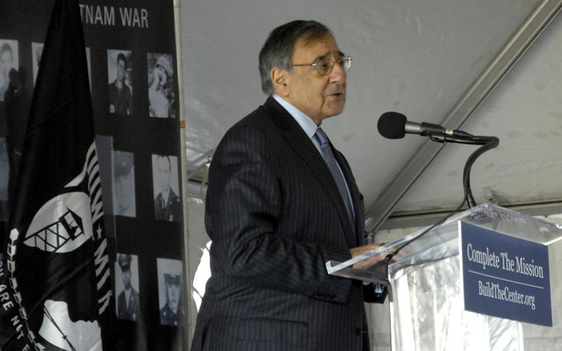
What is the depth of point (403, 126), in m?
4.609
